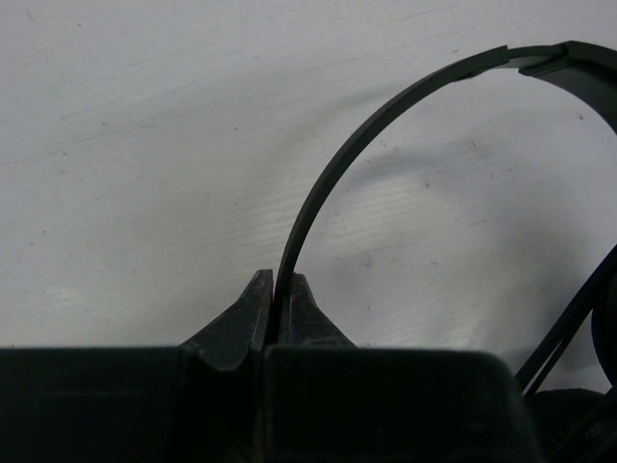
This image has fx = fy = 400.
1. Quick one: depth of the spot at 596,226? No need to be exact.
19 cm
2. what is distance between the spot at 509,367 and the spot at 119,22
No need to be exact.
26 cm
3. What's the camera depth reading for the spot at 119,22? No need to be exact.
20 cm
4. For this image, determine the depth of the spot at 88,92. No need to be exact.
20 cm
